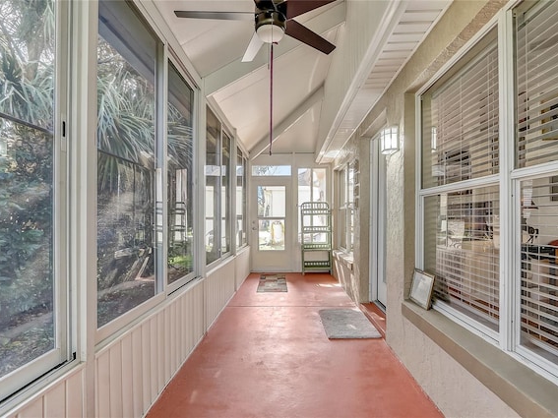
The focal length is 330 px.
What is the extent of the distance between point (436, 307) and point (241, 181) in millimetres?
4727

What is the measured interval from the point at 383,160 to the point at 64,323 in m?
3.80

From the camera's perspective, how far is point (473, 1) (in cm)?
167

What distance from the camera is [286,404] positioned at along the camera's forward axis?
7.15 feet

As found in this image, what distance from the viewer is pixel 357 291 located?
4.47 m

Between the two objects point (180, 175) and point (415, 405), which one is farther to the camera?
point (180, 175)

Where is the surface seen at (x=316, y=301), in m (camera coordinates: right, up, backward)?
(0.55, -1.35, -4.80)

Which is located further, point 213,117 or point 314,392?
point 213,117

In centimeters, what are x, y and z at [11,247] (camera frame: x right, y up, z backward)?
(-95, -14, -118)

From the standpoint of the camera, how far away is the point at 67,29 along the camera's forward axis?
1422 mm

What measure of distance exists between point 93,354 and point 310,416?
1341mm

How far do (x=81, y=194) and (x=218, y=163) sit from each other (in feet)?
10.2

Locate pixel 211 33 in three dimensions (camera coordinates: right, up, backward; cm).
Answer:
(-57, 147, -278)

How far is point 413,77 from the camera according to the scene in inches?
95.2

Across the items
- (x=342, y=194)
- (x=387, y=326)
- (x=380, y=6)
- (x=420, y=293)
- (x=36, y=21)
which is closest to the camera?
(x=36, y=21)

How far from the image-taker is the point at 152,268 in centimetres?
229

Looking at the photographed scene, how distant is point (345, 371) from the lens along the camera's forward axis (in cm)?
264

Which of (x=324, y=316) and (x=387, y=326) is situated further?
(x=324, y=316)

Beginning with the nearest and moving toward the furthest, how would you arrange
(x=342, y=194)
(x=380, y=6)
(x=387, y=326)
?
(x=380, y=6)
(x=387, y=326)
(x=342, y=194)

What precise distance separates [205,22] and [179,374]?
2771 mm

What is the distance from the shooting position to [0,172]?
1135 mm

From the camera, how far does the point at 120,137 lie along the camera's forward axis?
6.30 ft

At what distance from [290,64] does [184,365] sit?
356 cm
